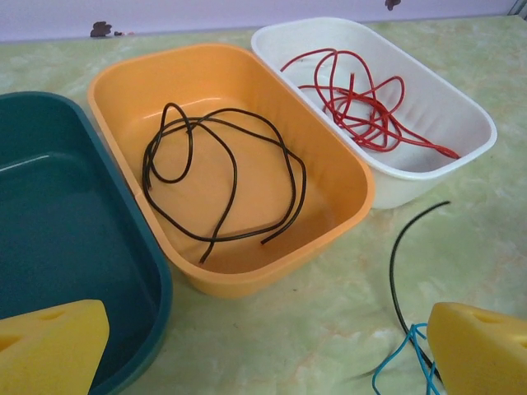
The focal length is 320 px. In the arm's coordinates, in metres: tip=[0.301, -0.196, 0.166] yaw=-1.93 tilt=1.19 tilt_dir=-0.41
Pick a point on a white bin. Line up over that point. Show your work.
White bin: pixel (428, 107)
Spot straight below the gripper: (240, 383)
Offset right in the picture ≈ 0.189 m
Offset up in the picture ≈ 0.263 m
Picture right, in the arm's axes = (cos(yaw), sin(yaw)) = (cos(-1.93), sin(-1.93)) = (-0.352, -0.936)
Picture up, in the arm's axes = (-sin(yaw), cos(yaw)) = (0.936, -0.352)
Move = offset right · picture right + offset up · picture up = 0.189 · (-0.352, -0.936) + 0.263 · (0.936, -0.352) = (0.180, -0.269) m
Target = tip + move = (0.301, -0.196) + (0.180, -0.269) = (0.481, -0.465) m
Distance to move = √(0.180² + (-0.269)²) = 0.324 m
Already lined up (within 0.02 m)? 0.324 ≥ 0.02, so no
